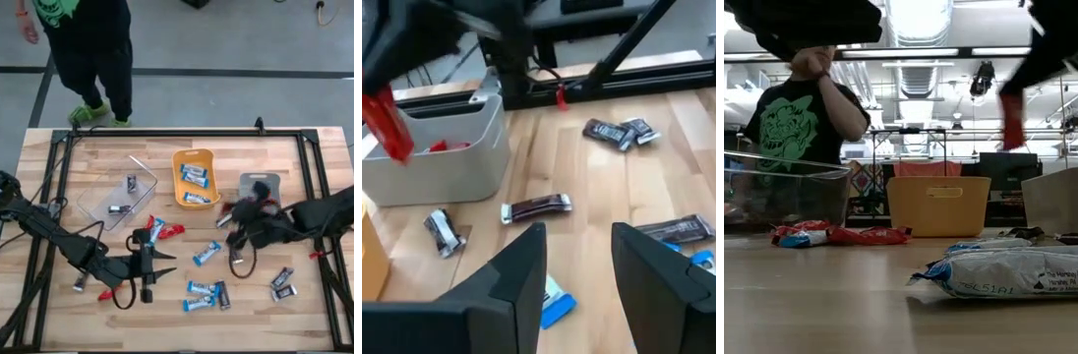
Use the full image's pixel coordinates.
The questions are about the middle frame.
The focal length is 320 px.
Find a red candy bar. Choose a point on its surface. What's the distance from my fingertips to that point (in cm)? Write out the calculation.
Where the fingertips would meet: pixel (580, 235), depth ≈ 11.0 cm
Red candy bar: pixel (379, 111), depth ≈ 24.5 cm
Ahead = object depth − fingertip depth = 24.5 − 11.0 = 13.5 cm
Right of the fingertips ≈ -14.3 cm
Down from the fingertips ≈ -7.2 cm
Straight-line distance = √(ahead² + right² + down²) = √(13.5² + (-14.3)² + (-7.2)²) = 20.9 cm
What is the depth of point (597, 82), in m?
0.542
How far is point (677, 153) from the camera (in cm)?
40.2
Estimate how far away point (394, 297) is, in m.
0.303
